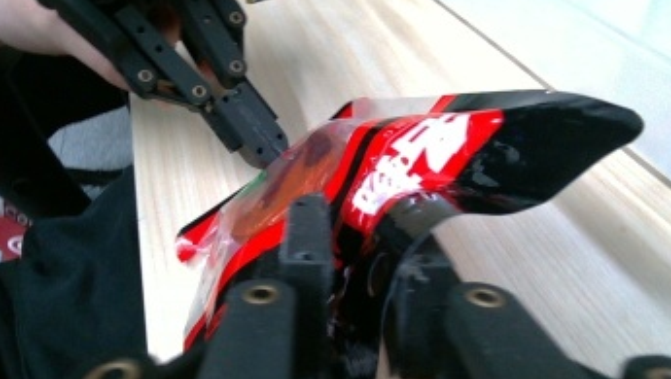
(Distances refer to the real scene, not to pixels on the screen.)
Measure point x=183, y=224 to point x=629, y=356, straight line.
0.183 m.
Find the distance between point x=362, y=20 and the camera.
0.258 m.
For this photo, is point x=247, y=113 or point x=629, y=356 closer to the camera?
Point x=629, y=356.
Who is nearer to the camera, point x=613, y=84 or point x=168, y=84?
Point x=613, y=84.
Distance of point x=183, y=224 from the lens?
0.208 m.
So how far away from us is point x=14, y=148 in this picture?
0.354 m.
